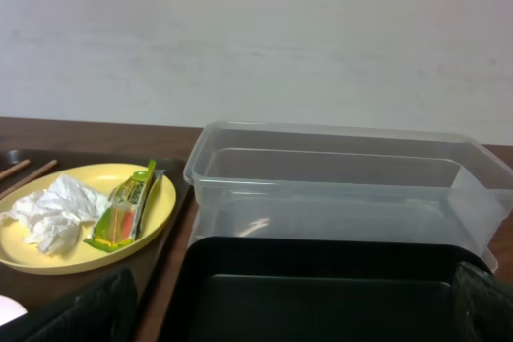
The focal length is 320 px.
Q: Tell me whether the plate at <102, 176> is left or right of the end effector.
A: left
Q: how much further does the gripper need to advance to be level with the plate at <102, 176>
A: 30.2 cm
Q: How far should the end effector advance along its axis to be level with the white tissue at <51, 211>?
A: 20.7 cm
Q: Left or right of the claw is the white tissue at <51, 211>?
A: left
